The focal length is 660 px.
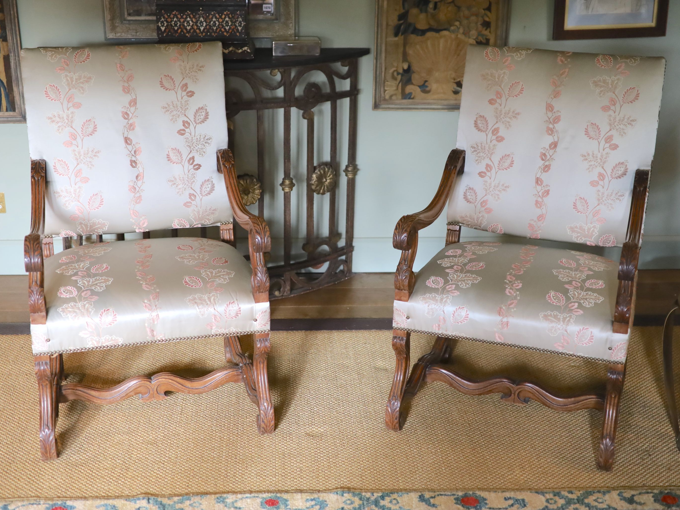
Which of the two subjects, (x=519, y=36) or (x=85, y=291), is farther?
(x=519, y=36)

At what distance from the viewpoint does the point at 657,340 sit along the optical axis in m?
2.45

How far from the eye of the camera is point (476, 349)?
2384mm

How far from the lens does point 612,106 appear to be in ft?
6.18

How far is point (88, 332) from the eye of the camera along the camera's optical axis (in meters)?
1.67

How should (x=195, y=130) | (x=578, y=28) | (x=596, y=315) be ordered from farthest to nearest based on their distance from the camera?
(x=578, y=28), (x=195, y=130), (x=596, y=315)

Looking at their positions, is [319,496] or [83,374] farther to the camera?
[83,374]

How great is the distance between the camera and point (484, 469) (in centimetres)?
179

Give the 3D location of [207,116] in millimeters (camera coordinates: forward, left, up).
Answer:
(2000, 398, 417)

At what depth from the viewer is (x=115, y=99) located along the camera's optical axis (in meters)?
1.94

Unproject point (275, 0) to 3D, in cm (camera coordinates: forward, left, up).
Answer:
(259, 25, 99)

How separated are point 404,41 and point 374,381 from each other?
138 centimetres

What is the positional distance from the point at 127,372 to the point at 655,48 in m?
2.43

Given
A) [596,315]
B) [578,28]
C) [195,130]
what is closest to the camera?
[596,315]

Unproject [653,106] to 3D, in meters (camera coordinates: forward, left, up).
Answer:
(1.85, -0.88, 0.41)

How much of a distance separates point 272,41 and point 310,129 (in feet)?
1.19

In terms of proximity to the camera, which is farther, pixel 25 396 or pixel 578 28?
pixel 578 28

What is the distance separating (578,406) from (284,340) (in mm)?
1044

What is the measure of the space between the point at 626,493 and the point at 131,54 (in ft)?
6.01

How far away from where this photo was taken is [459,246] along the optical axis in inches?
79.9

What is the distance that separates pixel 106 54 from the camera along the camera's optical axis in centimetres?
194

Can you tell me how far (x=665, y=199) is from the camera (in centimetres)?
298

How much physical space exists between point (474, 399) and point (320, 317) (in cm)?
74
